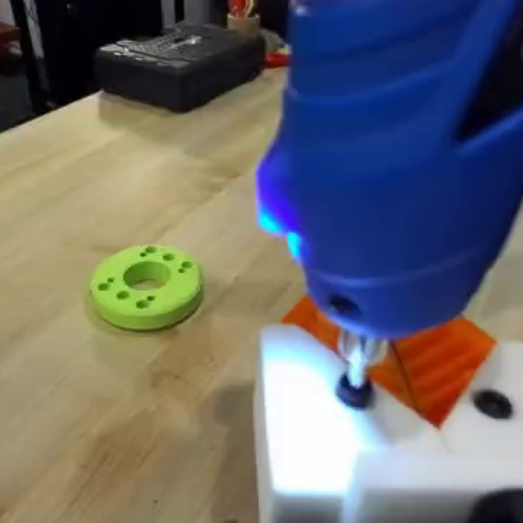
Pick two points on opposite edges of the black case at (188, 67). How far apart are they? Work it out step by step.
True size: about 25.9 cm
Edge pixels: (96, 67), (262, 67)
Size in pixels = 262 - 96 = 166 px
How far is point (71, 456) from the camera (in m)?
0.32
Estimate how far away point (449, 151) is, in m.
0.10
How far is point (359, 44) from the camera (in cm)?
9.5
